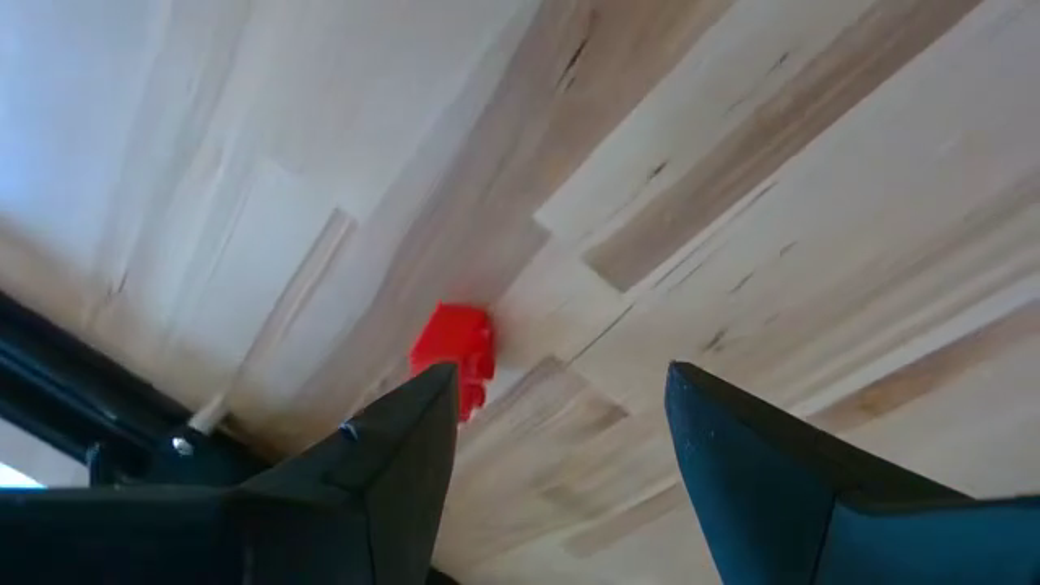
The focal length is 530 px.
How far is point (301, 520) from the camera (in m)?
0.047
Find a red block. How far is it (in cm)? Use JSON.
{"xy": [457, 340], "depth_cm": 19.5}
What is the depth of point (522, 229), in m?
0.187
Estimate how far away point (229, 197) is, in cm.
20.4
